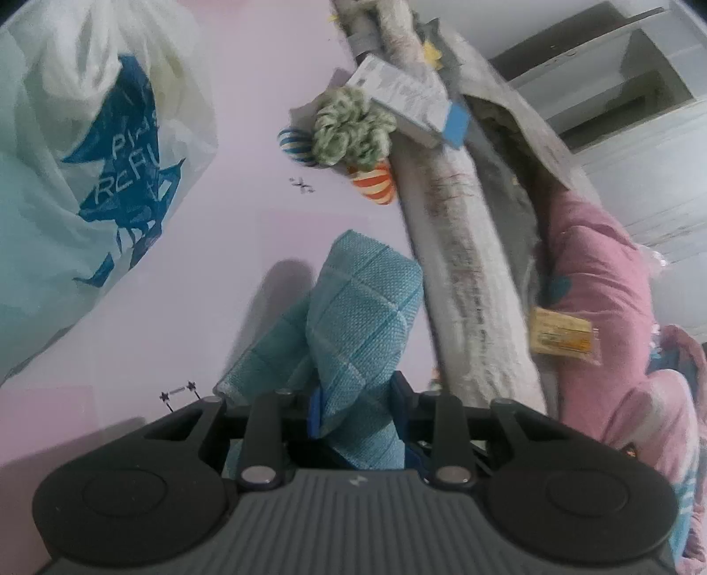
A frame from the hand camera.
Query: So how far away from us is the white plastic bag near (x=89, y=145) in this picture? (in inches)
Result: 3.0 in
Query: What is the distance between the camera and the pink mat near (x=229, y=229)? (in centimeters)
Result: 18.8 cm
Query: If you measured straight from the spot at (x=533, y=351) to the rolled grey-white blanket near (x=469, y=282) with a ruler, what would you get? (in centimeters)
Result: 14.0 cm
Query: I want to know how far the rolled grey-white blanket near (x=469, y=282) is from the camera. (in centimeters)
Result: 30.0 cm
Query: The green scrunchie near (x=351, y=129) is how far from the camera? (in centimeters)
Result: 24.5 cm
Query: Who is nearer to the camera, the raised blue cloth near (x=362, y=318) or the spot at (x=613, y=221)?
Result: the raised blue cloth near (x=362, y=318)
